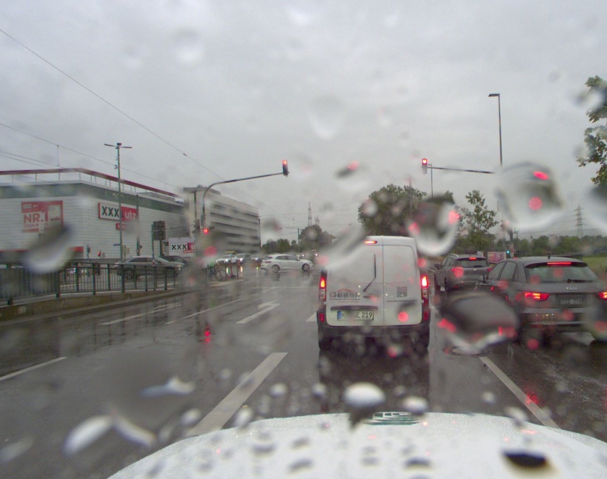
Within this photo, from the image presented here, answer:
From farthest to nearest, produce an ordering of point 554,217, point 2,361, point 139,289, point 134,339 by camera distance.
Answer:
1. point 554,217
2. point 139,289
3. point 2,361
4. point 134,339

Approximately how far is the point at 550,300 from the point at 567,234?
17.8 meters

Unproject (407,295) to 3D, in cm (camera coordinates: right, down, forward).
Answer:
(158, 82, 610)

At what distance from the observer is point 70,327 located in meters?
12.6

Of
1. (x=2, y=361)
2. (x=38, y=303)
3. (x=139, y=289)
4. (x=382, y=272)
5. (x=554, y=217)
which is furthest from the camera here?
(x=554, y=217)

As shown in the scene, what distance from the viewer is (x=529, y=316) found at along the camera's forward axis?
5979 mm

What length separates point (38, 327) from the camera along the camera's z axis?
10509 mm

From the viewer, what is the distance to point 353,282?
6.23 meters

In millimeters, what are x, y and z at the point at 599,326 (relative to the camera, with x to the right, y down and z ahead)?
(4508, 1307, 5698)

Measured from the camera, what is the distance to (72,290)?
13.0 m

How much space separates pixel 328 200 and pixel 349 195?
323 millimetres

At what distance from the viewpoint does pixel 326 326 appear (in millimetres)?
6244

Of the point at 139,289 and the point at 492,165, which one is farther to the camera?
the point at 492,165

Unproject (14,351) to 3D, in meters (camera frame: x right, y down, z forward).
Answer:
(-6.42, 2.56, 11.00)

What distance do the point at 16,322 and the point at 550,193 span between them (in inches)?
879

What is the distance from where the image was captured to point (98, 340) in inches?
553

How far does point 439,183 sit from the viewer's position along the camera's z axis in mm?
23133

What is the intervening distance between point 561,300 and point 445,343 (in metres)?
1.96

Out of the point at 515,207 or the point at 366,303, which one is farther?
the point at 515,207

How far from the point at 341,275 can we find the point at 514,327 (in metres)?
3.03

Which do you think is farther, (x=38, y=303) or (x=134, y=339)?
(x=38, y=303)

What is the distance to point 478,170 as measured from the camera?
22318mm

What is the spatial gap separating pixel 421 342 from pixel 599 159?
48.8 feet
